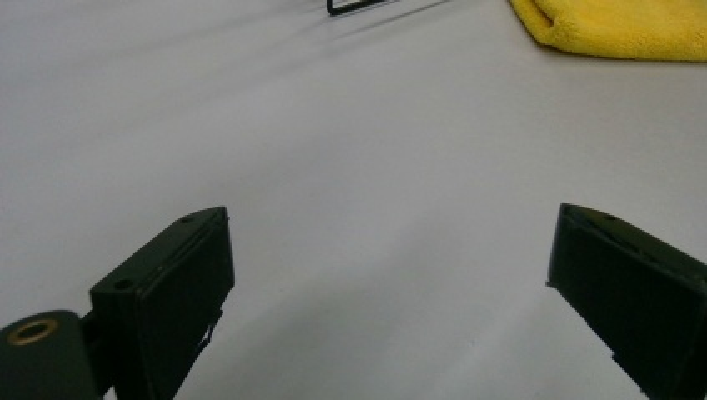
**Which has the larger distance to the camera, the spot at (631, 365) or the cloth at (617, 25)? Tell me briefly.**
It would be the cloth at (617, 25).

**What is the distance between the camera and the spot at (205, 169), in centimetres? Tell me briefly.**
The depth is 16.8 cm.

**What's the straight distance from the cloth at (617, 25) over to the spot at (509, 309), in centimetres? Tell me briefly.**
My estimate is 23.6 cm.

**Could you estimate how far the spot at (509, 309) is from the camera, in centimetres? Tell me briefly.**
Its depth is about 14.0 cm.

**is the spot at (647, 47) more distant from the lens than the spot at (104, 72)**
Yes

